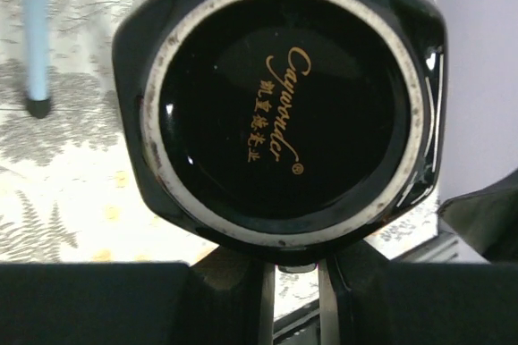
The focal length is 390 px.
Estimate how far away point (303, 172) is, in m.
0.077
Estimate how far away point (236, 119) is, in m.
0.075
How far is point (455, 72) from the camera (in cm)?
76.0
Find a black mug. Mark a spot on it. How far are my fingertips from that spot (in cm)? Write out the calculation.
Where the fingertips would meet: pixel (300, 200), depth ≈ 14.9 cm
Black mug: pixel (279, 48), depth ≈ 7.1 cm
Forward = object depth − fingertip depth = 7.1 − 14.9 = -7.8 cm
Right of the fingertips ≈ -0.3 cm
Down from the fingertips ≈ -3.8 cm
Total distance = √(forward² + right² + down²) = √((-7.8)² + (-0.3)² + (-3.8)²) = 8.7 cm
